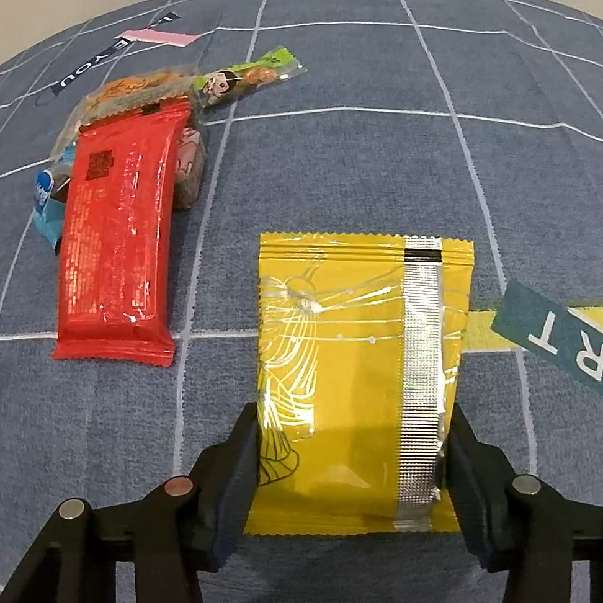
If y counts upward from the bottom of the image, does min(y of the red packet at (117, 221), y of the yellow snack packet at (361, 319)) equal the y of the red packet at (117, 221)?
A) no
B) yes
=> A)
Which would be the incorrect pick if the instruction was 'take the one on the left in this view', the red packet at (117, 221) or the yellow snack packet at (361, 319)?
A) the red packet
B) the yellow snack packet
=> B)
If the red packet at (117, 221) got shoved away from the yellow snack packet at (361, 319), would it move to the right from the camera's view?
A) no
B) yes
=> A)
